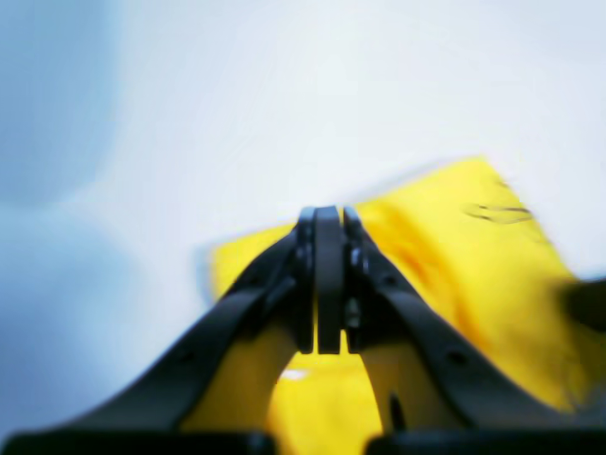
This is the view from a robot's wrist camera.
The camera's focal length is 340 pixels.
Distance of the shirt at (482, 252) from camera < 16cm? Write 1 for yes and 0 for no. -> 0
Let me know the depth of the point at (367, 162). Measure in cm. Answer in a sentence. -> The camera is separated from the point at (367, 162) by 26.5cm.
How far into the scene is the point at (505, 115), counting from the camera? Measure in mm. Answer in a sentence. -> The z-distance from the camera to the point at (505, 115) is 303mm.
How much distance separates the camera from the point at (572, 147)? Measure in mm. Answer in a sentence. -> From the viewpoint of this photo, the point at (572, 147) is 296mm away.
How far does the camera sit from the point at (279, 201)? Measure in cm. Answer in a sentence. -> In camera coordinates, the point at (279, 201) has a depth of 24.4cm.
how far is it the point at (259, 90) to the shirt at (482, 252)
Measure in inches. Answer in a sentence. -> The actual distance between the point at (259, 90) and the shirt at (482, 252) is close to 8.3in.
